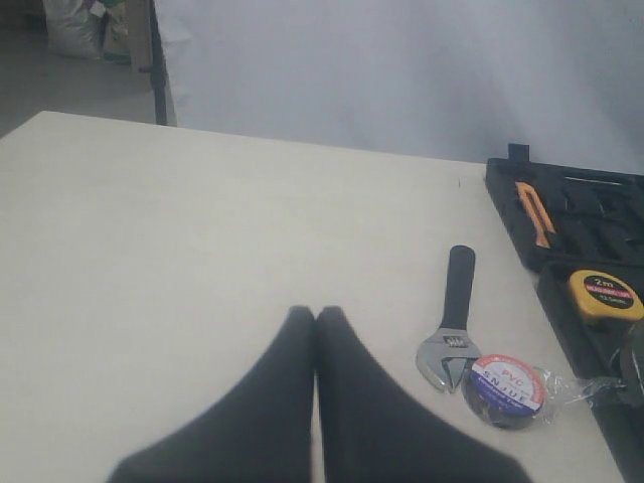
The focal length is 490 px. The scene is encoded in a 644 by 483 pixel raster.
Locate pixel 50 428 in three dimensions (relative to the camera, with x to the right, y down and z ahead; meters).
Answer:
(-0.216, 0.168, 0.402)

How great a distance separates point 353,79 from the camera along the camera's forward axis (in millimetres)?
695

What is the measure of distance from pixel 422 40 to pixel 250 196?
310 millimetres

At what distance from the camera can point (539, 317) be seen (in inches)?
15.57

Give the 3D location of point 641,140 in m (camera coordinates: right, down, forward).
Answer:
(0.396, -0.097, 0.616)

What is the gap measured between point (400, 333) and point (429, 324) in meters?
0.024

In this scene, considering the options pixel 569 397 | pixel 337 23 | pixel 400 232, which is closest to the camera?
pixel 569 397

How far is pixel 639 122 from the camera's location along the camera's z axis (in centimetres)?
60.2

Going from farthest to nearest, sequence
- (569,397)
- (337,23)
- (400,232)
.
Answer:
1. (337,23)
2. (400,232)
3. (569,397)

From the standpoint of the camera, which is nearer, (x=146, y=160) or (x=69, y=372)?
(x=69, y=372)

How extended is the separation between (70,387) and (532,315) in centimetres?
38.0

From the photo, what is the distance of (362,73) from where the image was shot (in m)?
0.687

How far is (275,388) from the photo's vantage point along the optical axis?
0.078 meters

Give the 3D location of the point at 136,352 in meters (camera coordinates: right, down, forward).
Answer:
(-0.153, 0.111, 0.416)

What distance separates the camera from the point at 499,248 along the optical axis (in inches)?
18.20

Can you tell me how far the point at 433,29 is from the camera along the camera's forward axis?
0.627 metres

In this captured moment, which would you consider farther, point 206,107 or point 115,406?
point 206,107

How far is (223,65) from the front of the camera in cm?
77.6

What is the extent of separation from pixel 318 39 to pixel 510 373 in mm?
520

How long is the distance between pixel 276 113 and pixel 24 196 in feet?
1.237

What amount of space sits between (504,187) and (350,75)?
11.18 inches

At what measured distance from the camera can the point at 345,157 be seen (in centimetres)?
58.9

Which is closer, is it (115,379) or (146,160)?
(115,379)
